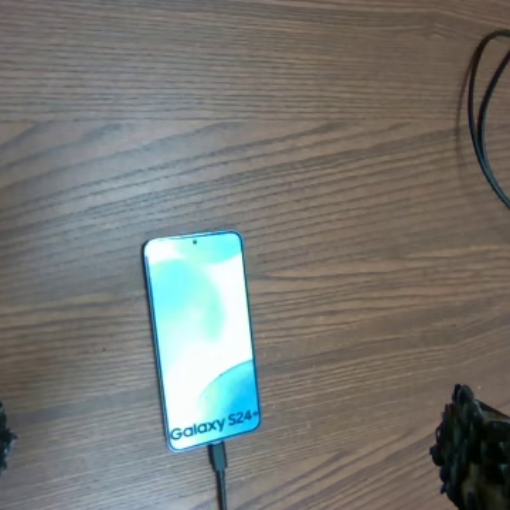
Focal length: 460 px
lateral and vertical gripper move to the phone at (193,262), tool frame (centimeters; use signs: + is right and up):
-3, -8
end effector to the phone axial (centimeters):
23
